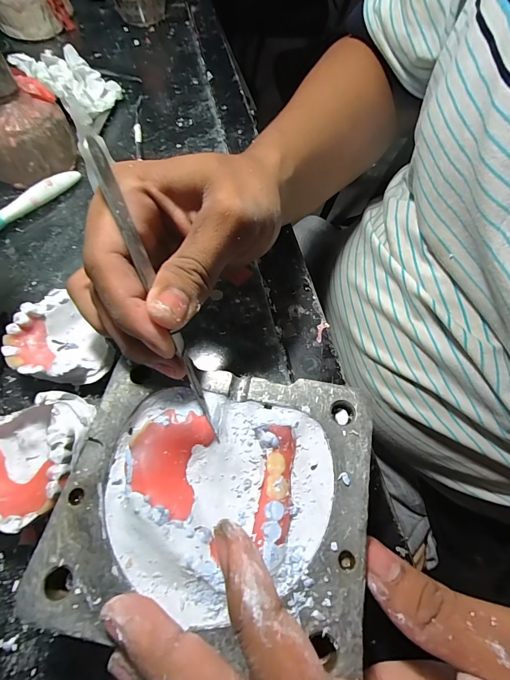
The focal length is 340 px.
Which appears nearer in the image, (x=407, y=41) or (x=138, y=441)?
(x=138, y=441)

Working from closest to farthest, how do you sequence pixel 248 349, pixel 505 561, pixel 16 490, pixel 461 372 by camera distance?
pixel 16 490 < pixel 248 349 < pixel 461 372 < pixel 505 561

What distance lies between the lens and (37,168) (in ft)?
0.917

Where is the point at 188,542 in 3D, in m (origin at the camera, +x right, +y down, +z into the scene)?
(-0.027, 0.081, 0.136)

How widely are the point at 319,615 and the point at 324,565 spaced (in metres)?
0.016

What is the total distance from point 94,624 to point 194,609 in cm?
3.6

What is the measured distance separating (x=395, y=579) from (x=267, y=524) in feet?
0.179

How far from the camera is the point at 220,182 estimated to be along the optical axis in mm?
160

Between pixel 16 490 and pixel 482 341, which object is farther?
pixel 482 341

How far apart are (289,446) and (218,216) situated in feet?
0.356

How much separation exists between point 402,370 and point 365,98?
22.1 centimetres

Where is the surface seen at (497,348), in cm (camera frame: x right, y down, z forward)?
(16.8, 0.6, 23.6)

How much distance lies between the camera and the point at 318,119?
252 mm

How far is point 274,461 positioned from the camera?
15.3cm

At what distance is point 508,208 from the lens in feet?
0.637

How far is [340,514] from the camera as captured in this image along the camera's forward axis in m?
0.141

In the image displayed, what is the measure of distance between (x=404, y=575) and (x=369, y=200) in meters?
0.468

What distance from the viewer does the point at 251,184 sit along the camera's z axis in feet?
0.552

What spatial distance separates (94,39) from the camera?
418 mm

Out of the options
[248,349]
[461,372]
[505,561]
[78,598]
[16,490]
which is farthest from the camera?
[505,561]

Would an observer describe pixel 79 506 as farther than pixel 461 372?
No

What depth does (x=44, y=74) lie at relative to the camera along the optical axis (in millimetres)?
300

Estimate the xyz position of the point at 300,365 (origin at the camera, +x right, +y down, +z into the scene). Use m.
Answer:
(0.029, 0.016, 0.221)
